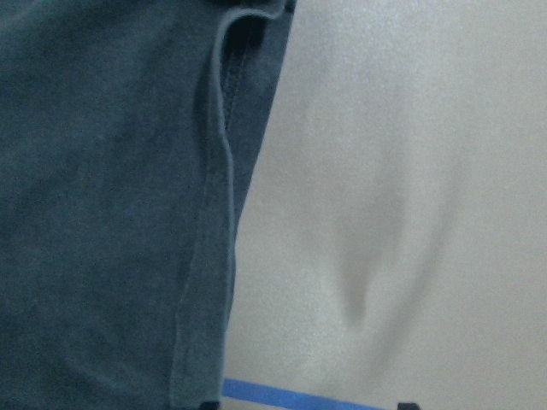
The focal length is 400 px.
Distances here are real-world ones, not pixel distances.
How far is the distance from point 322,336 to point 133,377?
85 mm

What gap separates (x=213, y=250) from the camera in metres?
0.161

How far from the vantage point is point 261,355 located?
0.184m

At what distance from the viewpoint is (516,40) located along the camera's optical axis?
175mm

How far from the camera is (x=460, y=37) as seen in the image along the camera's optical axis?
173 millimetres

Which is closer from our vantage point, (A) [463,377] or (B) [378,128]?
(B) [378,128]

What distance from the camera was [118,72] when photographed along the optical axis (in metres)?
0.155

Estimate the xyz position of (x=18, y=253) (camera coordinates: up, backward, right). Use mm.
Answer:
(-20, -158, -103)

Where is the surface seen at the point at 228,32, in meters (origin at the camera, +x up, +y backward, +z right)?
(0.068, -0.158, -0.018)

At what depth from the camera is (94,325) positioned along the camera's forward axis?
0.535 ft

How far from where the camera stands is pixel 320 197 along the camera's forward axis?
177mm

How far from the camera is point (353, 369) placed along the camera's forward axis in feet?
0.628

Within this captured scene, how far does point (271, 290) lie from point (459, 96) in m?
0.122

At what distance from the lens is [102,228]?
0.158 metres

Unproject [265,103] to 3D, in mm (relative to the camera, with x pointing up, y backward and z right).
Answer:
(42, -165, -4)

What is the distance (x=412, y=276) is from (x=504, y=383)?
0.256 feet

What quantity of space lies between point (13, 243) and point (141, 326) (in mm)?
61

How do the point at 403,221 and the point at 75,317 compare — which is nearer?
the point at 75,317

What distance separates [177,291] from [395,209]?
10.3 cm

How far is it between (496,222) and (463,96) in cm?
6.2

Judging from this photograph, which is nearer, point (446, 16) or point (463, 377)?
point (446, 16)
